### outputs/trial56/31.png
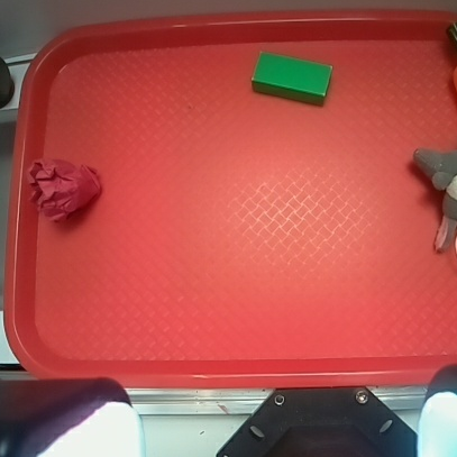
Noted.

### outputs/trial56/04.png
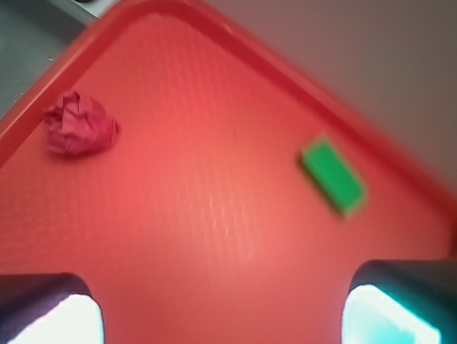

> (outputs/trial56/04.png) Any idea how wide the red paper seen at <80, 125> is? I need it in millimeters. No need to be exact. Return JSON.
{"result_mm": 46}
